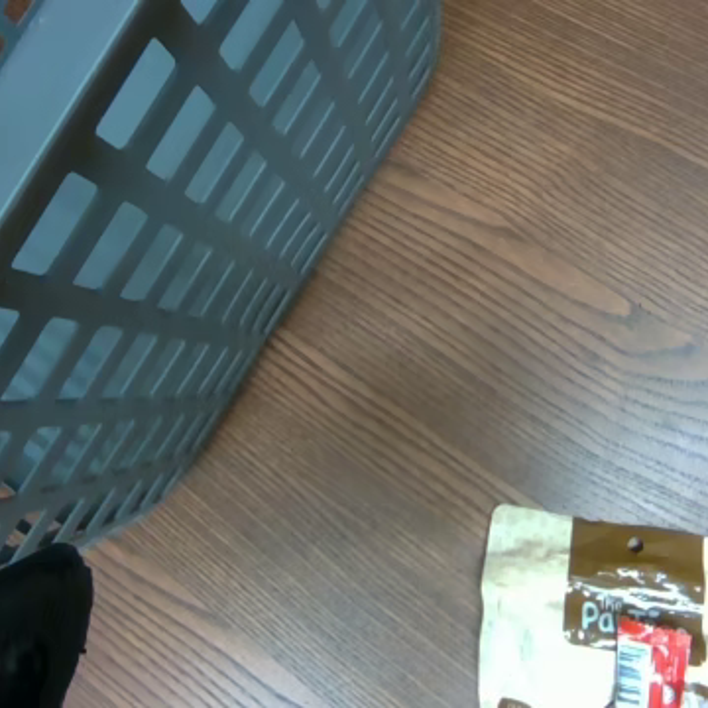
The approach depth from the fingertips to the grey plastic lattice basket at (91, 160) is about 0.078m.
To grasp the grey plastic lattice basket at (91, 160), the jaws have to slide left.
